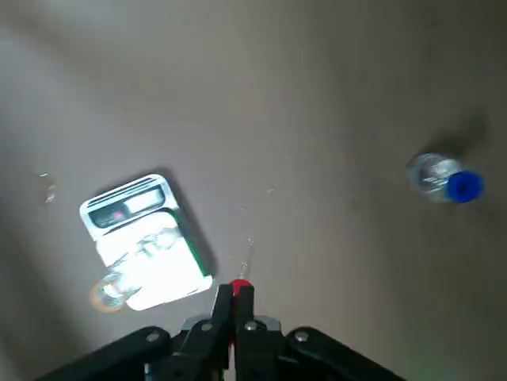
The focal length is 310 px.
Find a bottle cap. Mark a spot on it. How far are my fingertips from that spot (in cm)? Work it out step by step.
Where the fingertips would meet: at (237, 299), depth ≈ 15.6 cm
Bottle cap: at (465, 184), depth ≈ 34.8 cm
Ahead = object depth - fingertip depth = 34.8 - 15.6 = 19.2 cm
Right of the fingertips ≈ 25.0 cm
Down from the fingertips ≈ -6.3 cm
Distance = sqrt(ahead^2 + right^2 + down^2) = sqrt(19.2^2 + 25.0^2 + (-6.3)^2) = 32.1 cm
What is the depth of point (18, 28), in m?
0.44
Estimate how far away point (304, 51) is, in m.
0.42
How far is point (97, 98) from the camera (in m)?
0.46
